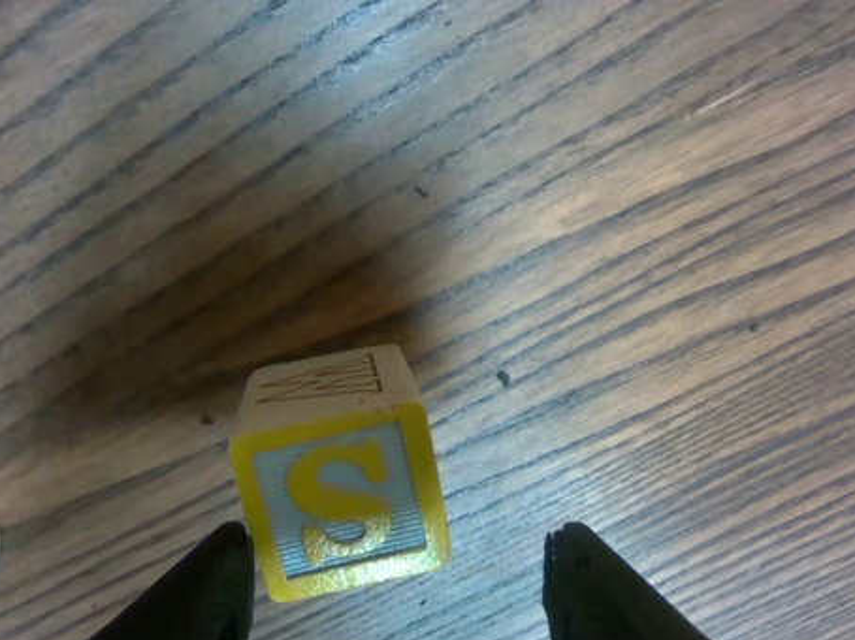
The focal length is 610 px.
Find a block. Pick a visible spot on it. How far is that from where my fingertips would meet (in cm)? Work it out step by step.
Where the fingertips would meet: pixel (388, 557), depth ~ 9.5 cm
Block: pixel (330, 450), depth ~ 9.0 cm
Ahead = object depth - fingertip depth = 9.0 - 9.5 = -0.5 cm
Right of the fingertips ~ -0.8 cm
Down from the fingertips ~ -1.8 cm
Distance = sqrt(ahead**2 + right**2 + down**2) = sqrt((-0.5)**2 + (-0.8)**2 + (-1.8)**2) = 2.0 cm
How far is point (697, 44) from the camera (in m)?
0.110
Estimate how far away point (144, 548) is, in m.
0.124
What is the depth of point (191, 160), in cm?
10.6
